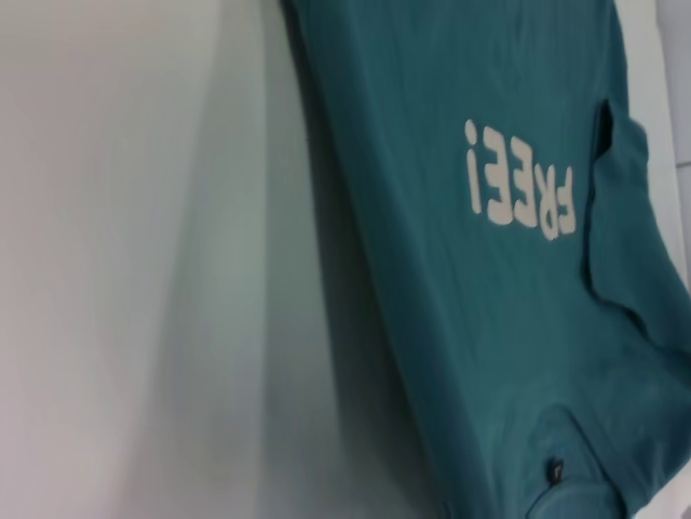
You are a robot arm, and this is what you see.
(1) How far is the surface at (609, 122) from me, looking through this camera?
Solution: About 0.549 m
(2) How far is the surface at (618, 217) from me, looking through this camera?
Solution: About 0.536 m
(3) How far is the surface at (646, 52) from me, looking through this camera?
Solution: About 0.767 m
